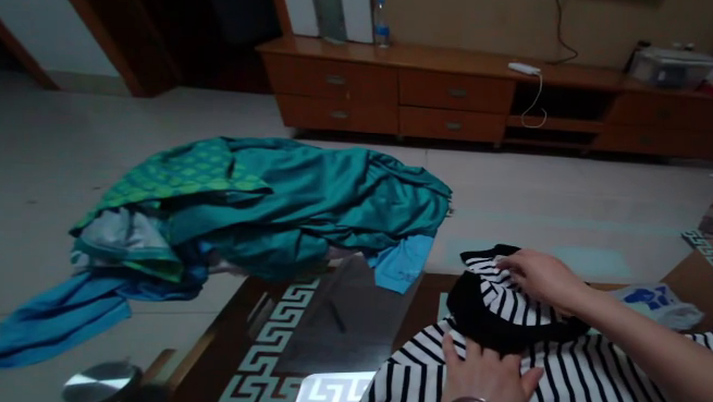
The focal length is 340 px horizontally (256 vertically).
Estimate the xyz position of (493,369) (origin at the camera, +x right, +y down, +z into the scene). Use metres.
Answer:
(0.129, 0.225, 0.293)

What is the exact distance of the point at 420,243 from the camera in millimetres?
528

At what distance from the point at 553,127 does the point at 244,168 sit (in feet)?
5.23

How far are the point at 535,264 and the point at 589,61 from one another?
1997 millimetres

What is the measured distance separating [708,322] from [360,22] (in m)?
2.02

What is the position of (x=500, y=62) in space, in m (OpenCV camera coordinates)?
(0.682, -0.878, 1.639)

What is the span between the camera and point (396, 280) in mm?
459

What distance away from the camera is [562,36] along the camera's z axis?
1622mm

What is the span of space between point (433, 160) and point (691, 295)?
4.246ft

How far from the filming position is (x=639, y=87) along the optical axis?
1407 mm

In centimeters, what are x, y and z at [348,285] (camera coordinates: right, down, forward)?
(-1.8, 27.2, 85.1)

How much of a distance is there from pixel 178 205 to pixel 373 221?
0.21 meters

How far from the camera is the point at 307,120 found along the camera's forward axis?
1890mm

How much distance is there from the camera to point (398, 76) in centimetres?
156.8

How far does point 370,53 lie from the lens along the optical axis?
6.158ft

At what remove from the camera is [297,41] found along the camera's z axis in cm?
187.9

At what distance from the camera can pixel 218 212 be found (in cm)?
44.7

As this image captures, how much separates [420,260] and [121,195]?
0.34m
